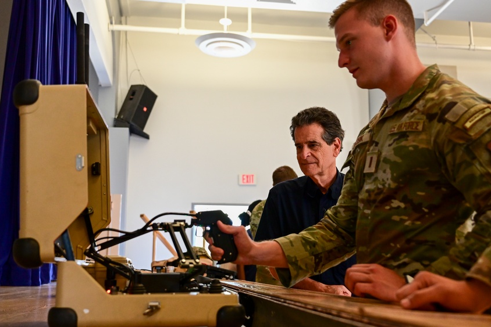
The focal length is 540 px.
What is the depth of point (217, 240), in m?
1.203
